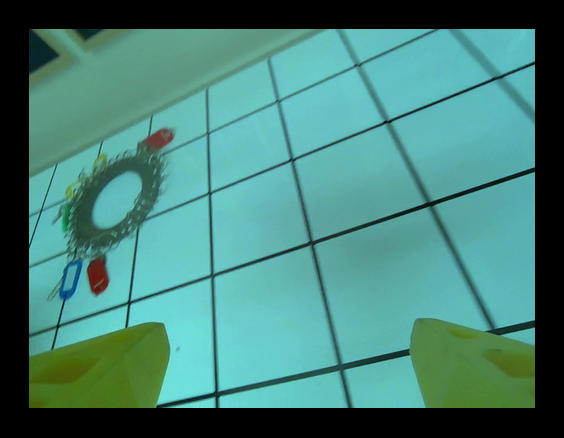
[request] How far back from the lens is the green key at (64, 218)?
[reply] 0.437 m
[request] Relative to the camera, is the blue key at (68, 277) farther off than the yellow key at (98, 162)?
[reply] no
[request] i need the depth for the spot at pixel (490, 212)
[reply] 0.226 m
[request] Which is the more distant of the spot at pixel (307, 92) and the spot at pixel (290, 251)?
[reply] the spot at pixel (307, 92)
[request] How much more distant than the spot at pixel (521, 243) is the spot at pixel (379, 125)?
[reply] 0.096 m
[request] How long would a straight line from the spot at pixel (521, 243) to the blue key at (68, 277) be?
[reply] 0.452 m
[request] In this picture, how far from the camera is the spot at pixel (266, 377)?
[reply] 0.231 m
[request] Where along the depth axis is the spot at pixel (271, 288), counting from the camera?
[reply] 0.265 m
